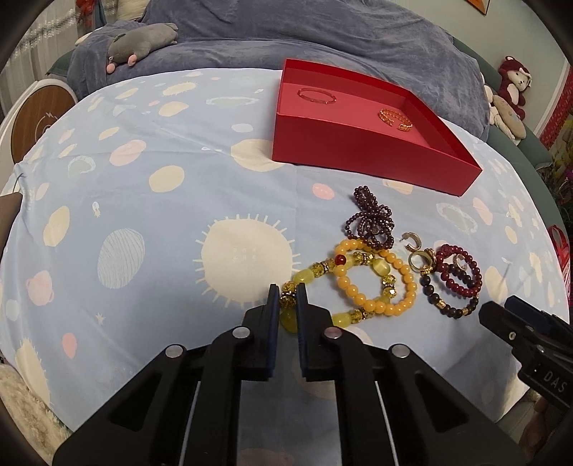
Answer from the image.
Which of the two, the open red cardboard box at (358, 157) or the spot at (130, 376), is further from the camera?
The open red cardboard box at (358, 157) is farther.
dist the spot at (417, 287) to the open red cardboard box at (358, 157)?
Just about 12.2 cm.
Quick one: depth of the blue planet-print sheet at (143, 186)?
About 16.1 cm from the camera.
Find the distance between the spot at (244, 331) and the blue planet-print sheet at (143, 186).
roughly 16.0 cm
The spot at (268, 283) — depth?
The depth is 13.4 cm.
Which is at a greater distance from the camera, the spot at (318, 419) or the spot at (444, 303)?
the spot at (444, 303)
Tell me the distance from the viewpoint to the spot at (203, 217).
Roughly 15.3 cm.
